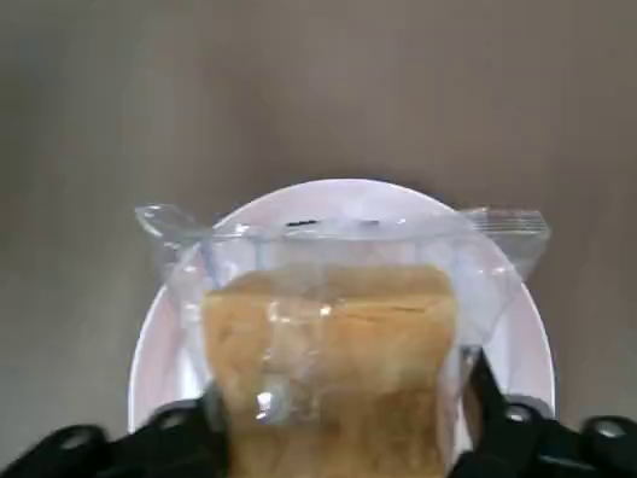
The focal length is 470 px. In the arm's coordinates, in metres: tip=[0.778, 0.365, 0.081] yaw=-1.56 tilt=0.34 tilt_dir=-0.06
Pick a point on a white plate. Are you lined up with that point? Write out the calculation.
White plate: at (525, 349)
Going straight down, the gripper lands at: (361, 358)
Offset right in the picture ~ 0.072 m
Offset up in the picture ~ -0.003 m
Picture right, in the arm's axes = (cos(yaw), sin(yaw)) = (cos(-1.56), sin(-1.56)) = (0.011, -1.000)
Picture up, in the arm's axes = (-sin(yaw), cos(yaw)) = (1.000, 0.011)
Move = offset right * picture right + offset up * picture up = 0.072 * (0.011, -1.000) + (-0.003) * (1.000, 0.011) = (-0.002, -0.072) m
Goal = tip + move = (0.778, 0.365) + (-0.002, -0.072) = (0.776, 0.293) m
Distance to move = sqrt((-0.002)**2 + (-0.072)**2) = 0.072 m
Lined up (within 0.02 m)? 0.072 >= 0.02, so no
